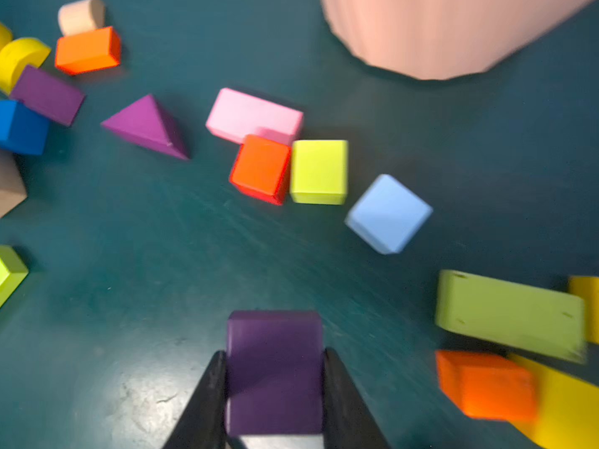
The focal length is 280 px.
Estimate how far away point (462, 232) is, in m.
0.171
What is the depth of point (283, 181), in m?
0.173
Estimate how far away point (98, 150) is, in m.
0.226
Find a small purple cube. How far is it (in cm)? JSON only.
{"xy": [42, 91], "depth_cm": 22.0}
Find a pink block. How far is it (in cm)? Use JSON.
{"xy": [240, 115], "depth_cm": 19.4}
